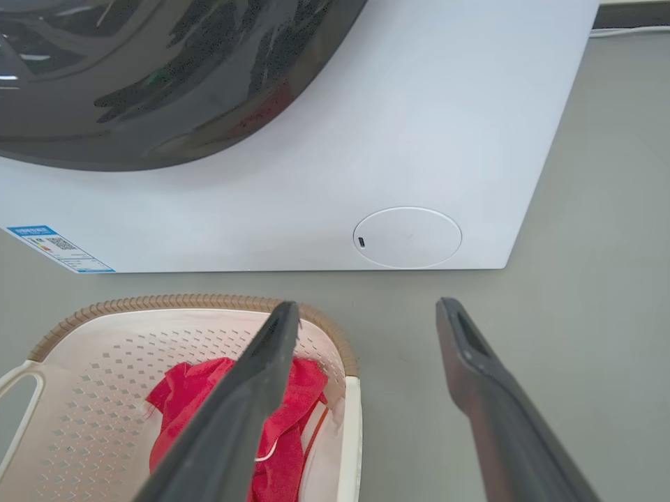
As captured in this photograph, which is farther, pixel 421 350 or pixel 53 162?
pixel 421 350

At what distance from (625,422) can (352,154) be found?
35.1 cm

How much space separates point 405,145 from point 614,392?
1.041 ft

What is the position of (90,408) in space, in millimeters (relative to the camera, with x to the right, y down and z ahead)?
(-233, 150, 340)

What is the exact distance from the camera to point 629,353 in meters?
0.32

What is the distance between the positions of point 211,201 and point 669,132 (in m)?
0.60

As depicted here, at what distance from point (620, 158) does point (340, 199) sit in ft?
1.35

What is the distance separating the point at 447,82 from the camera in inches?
7.55

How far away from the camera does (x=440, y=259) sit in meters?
0.38

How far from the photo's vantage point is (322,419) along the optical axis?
312mm

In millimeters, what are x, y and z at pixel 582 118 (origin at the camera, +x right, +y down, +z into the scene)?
(366, -196, 478)

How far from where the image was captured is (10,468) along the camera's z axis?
0.916 feet

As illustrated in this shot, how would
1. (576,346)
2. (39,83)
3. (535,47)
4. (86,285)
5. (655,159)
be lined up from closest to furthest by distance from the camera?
(535,47) < (39,83) < (576,346) < (655,159) < (86,285)

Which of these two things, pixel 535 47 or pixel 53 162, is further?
pixel 53 162

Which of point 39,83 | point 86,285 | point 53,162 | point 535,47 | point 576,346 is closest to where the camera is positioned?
point 535,47

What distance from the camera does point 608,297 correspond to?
0.35m

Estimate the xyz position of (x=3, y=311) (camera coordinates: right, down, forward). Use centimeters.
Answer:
(-57.1, 10.4, 61.5)

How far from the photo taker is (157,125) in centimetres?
22.7

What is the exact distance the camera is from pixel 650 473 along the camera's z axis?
0.897ft

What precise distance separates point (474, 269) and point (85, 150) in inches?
15.54

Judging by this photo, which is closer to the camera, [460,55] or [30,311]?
[460,55]

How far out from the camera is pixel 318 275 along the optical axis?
46.4 cm
